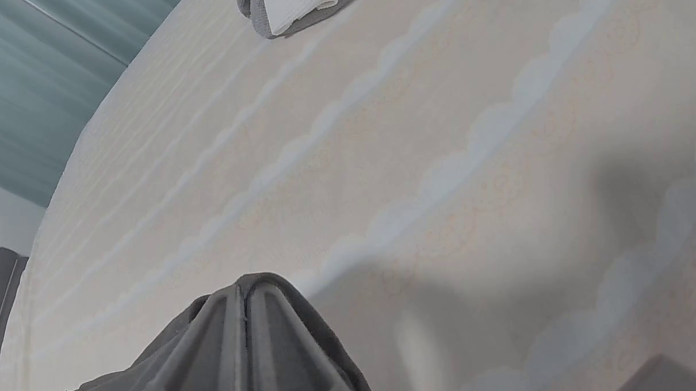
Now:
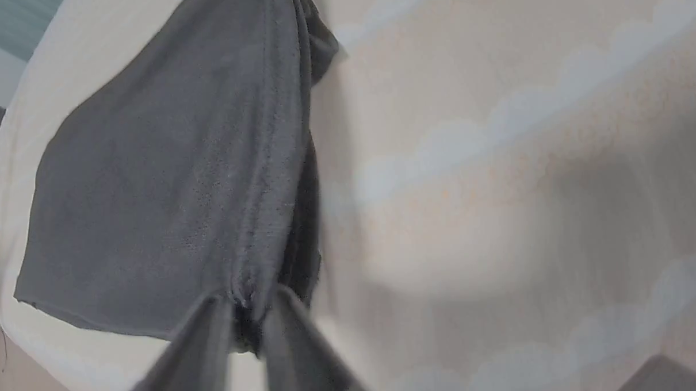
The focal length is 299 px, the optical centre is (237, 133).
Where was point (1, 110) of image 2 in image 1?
[21, 258]
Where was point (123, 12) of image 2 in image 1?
[122, 223]
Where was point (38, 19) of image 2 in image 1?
[52, 166]
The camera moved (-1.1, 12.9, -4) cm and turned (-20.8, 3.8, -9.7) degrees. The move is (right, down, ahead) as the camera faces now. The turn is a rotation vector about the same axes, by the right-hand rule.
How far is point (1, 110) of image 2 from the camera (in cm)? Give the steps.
Match in image 1: (21, 258)
Lens distortion: too large to triangulate
Estimated depth ≈ 200.1 cm
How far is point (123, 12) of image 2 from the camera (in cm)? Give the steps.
Match in image 1: (122, 223)
Lens distortion: too large to triangulate
Estimated depth ≈ 39.6 cm
